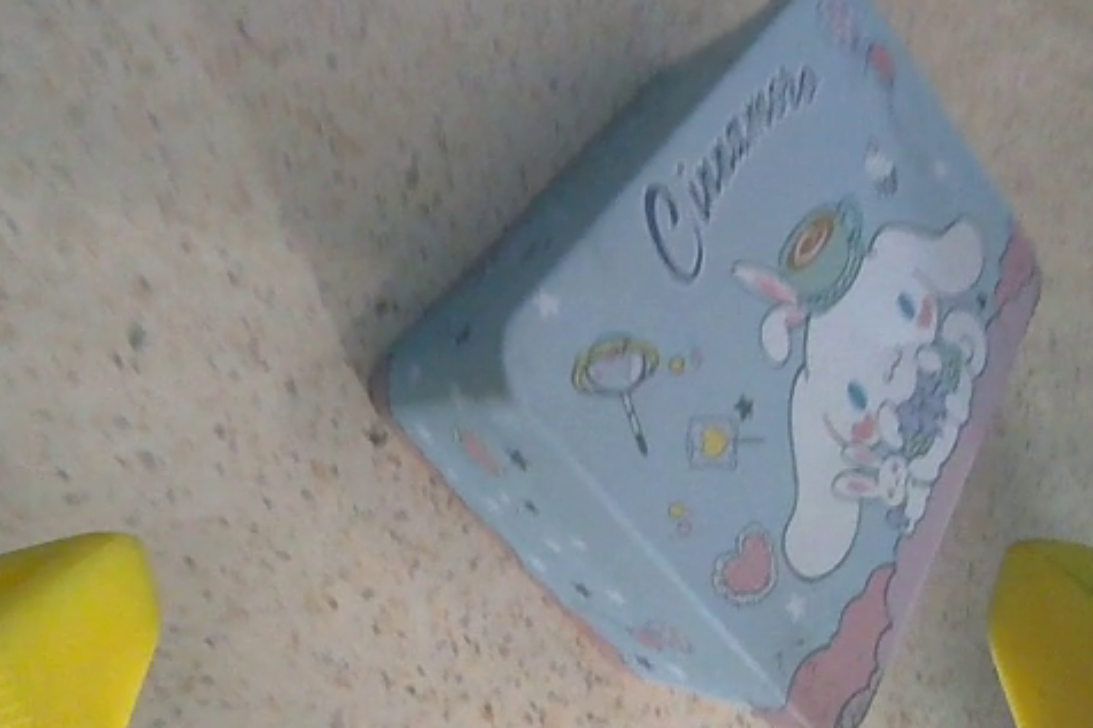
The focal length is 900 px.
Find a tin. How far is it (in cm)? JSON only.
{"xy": [742, 373], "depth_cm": 20.6}
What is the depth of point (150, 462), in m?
0.203
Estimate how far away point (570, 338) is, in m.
0.182
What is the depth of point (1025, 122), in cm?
45.3
